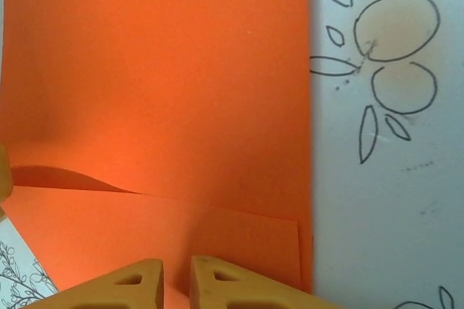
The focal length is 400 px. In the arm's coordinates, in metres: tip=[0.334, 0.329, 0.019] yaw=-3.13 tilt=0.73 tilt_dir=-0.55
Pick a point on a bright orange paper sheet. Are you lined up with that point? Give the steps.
Bright orange paper sheet: pixel (107, 232)
Where the gripper would land, going straight down: (183, 274)
Offset right in the image ≈ -0.025 m
Offset up in the image ≈ 0.006 m
Image right, in the arm's axes = (cos(yaw), sin(yaw)) = (cos(-3.13), sin(-3.13)) = (-1.000, -0.012)
Image up, in the arm's axes = (-sin(yaw), cos(yaw)) = (0.012, -1.000)
Move = offset right × image right + offset up × image up = -0.025 × (-1.000, -0.012) + 0.006 × (0.012, -1.000) = (0.025, -0.006) m
Goal = tip + move = (0.334, 0.329) + (0.025, -0.006) = (0.359, 0.323) m
Distance to move = √(0.025² + (-0.006)²) = 0.026 m
Lined up (within 0.02 m)? 0.026 ≥ 0.02, so no
